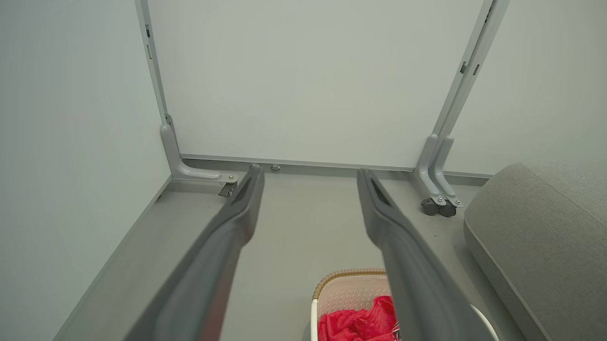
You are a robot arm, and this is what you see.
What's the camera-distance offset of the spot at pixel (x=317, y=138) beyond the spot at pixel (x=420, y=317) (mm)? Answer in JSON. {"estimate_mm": 799}
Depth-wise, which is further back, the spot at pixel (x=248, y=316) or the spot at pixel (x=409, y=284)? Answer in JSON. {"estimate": "spot at pixel (x=248, y=316)"}
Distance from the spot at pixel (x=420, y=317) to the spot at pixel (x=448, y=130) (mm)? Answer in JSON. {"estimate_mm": 969}
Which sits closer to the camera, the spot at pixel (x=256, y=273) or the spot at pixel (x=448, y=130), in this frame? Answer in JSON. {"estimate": "spot at pixel (x=256, y=273)"}
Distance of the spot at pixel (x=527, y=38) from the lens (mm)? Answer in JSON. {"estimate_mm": 696}
